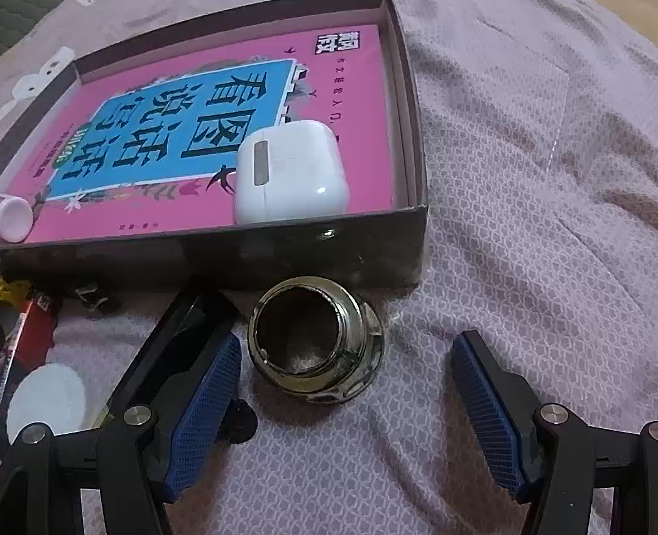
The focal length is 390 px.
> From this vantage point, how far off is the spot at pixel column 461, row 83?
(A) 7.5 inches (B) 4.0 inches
A
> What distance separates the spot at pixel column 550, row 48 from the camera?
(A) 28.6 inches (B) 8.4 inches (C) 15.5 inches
B
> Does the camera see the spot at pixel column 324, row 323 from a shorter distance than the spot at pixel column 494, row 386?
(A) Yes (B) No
B
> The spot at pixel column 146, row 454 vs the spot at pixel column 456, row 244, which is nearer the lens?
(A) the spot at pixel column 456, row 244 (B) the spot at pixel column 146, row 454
B
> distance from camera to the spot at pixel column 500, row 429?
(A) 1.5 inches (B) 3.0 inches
B
